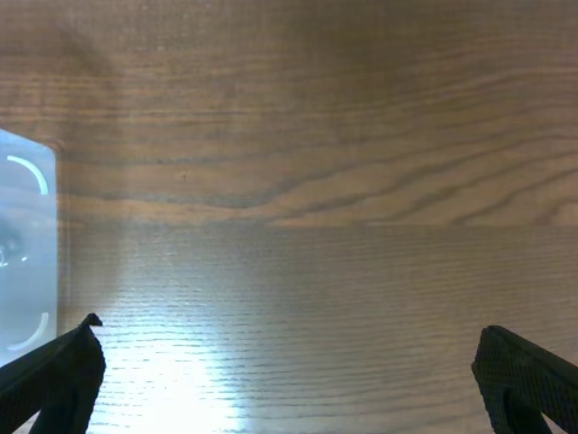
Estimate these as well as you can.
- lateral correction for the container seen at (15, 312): Left.
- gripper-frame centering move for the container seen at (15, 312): Left: 0.206 m / down: 0.118 m.
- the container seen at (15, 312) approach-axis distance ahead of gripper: 0.163 m.
